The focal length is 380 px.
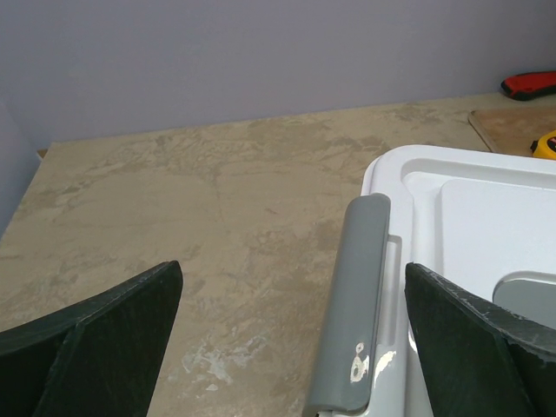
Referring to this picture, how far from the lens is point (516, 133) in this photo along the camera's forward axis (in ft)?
1.479

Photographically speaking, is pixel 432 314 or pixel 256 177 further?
pixel 256 177

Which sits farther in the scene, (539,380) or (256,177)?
(256,177)

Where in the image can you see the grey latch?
(358, 296)

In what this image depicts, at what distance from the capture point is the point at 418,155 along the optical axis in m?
0.214

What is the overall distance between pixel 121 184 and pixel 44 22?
190mm

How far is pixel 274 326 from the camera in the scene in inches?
12.28

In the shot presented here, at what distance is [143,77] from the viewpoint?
18.93 inches

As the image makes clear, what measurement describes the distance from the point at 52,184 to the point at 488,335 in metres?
0.506

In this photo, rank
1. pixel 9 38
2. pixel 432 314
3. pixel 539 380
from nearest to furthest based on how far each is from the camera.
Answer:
pixel 539 380 → pixel 432 314 → pixel 9 38

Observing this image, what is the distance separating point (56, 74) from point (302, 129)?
30.5cm

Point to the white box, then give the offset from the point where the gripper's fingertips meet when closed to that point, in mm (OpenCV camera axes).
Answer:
(545,209), offset (134, -24, 36)

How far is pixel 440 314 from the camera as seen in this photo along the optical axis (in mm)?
106

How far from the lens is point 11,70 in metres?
0.458

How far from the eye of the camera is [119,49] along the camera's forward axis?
1.492ft

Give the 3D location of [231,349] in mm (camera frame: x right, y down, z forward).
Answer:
(-36, 112, 301)

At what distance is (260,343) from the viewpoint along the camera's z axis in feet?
0.993

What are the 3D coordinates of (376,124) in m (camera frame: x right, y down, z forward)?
(0.136, -0.116, 0.507)

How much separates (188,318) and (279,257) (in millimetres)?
98
